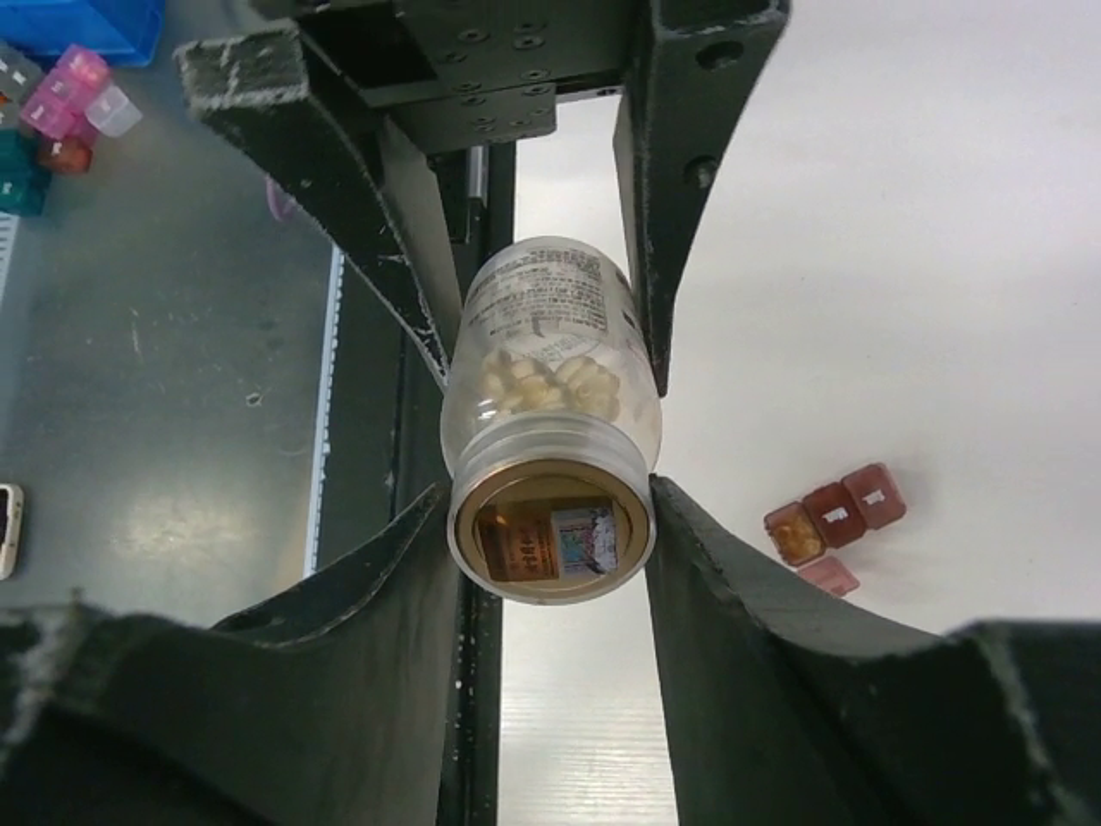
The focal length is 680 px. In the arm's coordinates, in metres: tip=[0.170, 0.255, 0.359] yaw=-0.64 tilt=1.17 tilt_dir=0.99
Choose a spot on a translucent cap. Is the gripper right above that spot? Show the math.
Translucent cap: at (551, 525)
Where the gripper would land: (552, 493)
Offset right in the picture ~ 0.002 m
Offset up in the picture ~ -0.010 m
Picture right, in the arm's axes = (cos(yaw), sin(yaw)) = (cos(-0.64), sin(-0.64)) = (0.802, -0.597)
Picture up, in the arm's axes = (-sin(yaw), cos(yaw)) = (0.597, 0.802)
Move = offset right * picture right + offset up * picture up = 0.002 * (0.802, -0.597) + (-0.010) * (0.597, 0.802) = (-0.004, -0.009) m
Target = tip + move = (0.170, 0.255) + (-0.004, -0.009) = (0.166, 0.246) m
Distance to move = sqrt((-0.004)**2 + (-0.009)**2) = 0.010 m
Lined up (within 0.02 m)? 0.010 < 0.02, so yes
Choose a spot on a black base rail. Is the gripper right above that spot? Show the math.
Black base rail: at (389, 431)
Where the gripper would land: (552, 493)
Offset right in the picture ~ -0.181 m
Offset up in the picture ~ 0.107 m
Picture right, in the arm's axes = (cos(yaw), sin(yaw)) = (cos(-0.64), sin(-0.64)) = (0.802, -0.597)
Picture up, in the arm's axes = (-sin(yaw), cos(yaw)) = (0.597, 0.802)
Move = offset right * picture right + offset up * picture up = -0.181 * (0.802, -0.597) + 0.107 * (0.597, 0.802) = (-0.081, 0.194) m
Target = tip + move = (0.170, 0.255) + (-0.081, 0.194) = (0.089, 0.449) m
Distance to move = sqrt((-0.081)**2 + 0.194**2) = 0.210 m
Lined up (within 0.02 m)? 0.210 >= 0.02, so no
